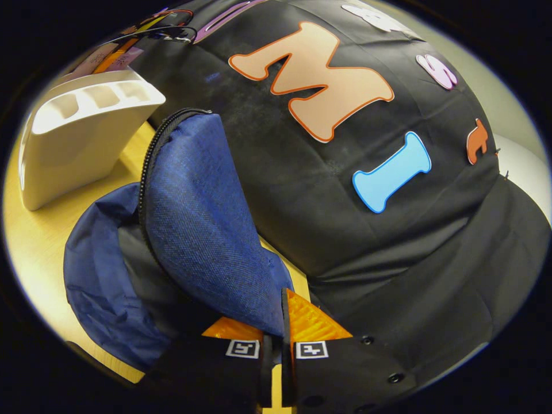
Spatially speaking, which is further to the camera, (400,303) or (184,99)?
(400,303)

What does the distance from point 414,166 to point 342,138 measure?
0.276 m

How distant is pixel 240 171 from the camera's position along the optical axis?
52.1cm

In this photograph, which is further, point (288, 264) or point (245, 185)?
point (288, 264)

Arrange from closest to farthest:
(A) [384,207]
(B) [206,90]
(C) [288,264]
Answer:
(B) [206,90] → (A) [384,207] → (C) [288,264]

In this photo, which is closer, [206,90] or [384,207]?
[206,90]

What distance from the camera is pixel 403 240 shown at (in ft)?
1.926

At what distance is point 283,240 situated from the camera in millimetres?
610

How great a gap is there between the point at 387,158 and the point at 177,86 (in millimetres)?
701

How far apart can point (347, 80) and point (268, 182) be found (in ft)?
1.332

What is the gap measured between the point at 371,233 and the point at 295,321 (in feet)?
1.906

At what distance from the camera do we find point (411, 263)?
24.06 inches

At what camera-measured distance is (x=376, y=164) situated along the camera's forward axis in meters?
0.475

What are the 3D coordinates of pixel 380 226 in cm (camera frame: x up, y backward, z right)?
(-7.6, -56.4, 36.2)

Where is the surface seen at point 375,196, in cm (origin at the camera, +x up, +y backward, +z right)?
(3.8, -51.9, 31.1)

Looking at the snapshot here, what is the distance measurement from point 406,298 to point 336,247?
1.451 feet

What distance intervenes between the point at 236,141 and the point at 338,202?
36.0 cm

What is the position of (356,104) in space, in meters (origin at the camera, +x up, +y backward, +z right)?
(0.314, -0.394, 0.213)

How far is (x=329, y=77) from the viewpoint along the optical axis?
0.356m

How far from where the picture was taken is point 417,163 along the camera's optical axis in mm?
464

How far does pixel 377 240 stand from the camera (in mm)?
588

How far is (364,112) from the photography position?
1.335ft

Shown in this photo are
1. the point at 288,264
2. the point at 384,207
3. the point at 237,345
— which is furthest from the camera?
the point at 288,264
